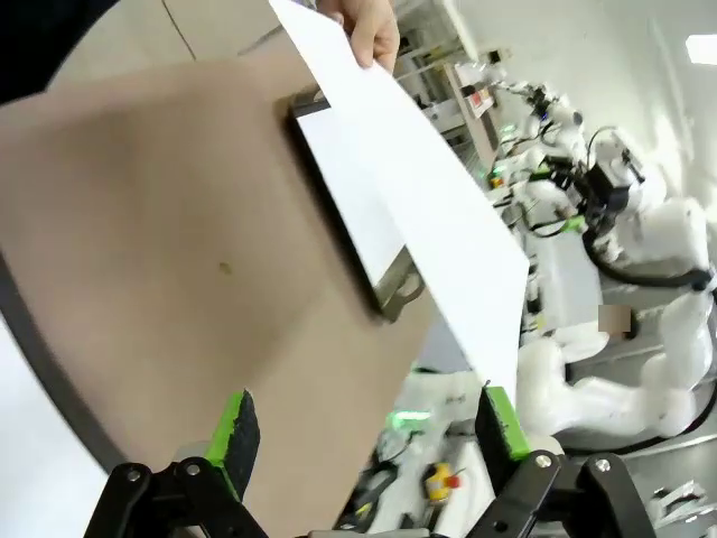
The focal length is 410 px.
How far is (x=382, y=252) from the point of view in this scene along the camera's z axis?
718 mm

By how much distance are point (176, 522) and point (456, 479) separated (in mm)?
1096

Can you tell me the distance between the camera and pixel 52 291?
0.831ft

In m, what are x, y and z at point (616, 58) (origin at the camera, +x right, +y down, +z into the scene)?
(3.214, -2.634, 3.754)

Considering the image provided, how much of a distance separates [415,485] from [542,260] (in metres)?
1.75

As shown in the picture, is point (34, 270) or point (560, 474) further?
point (34, 270)

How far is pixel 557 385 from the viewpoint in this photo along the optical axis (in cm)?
78.1

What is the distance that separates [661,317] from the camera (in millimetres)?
676

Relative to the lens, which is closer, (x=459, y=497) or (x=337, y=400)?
(x=337, y=400)

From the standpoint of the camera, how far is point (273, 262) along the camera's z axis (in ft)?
1.59

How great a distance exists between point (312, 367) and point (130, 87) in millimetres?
393

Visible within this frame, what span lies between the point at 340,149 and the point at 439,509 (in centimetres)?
98.3

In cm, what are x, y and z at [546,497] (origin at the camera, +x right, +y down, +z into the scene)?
(4.6, 5.4, 8.0)

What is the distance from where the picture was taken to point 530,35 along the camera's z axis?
4.10 metres

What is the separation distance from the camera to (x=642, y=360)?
10.900 ft

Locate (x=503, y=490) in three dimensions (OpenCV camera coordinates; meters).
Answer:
(0.036, 0.053, 0.083)

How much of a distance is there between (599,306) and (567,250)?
39.6 centimetres

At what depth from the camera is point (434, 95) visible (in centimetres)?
413.6

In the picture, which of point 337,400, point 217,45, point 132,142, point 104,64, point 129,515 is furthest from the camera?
point 217,45

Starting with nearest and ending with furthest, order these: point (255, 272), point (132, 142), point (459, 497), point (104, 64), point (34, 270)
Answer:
point (34, 270) → point (132, 142) → point (255, 272) → point (459, 497) → point (104, 64)

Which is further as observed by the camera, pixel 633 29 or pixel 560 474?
pixel 633 29

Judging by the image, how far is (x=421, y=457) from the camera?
1037 millimetres

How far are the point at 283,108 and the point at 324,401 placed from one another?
422mm
